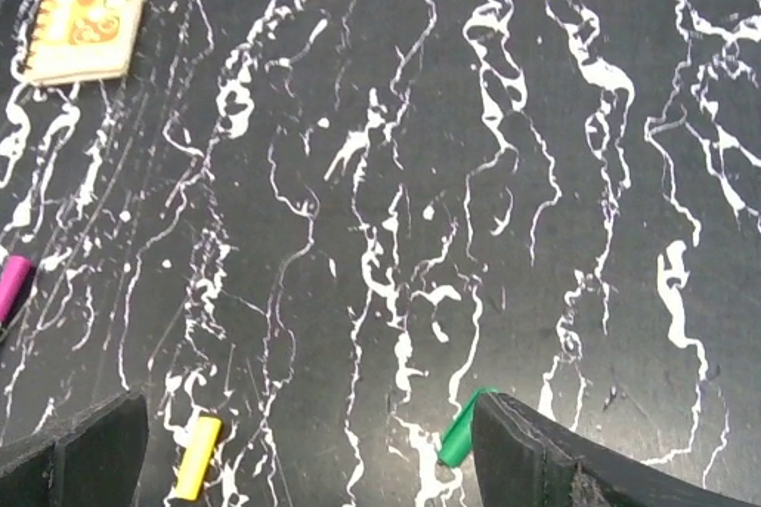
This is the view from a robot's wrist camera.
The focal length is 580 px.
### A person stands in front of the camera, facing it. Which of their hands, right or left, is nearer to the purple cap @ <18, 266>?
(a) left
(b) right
b

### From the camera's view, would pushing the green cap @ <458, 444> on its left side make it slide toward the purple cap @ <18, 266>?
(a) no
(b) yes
a

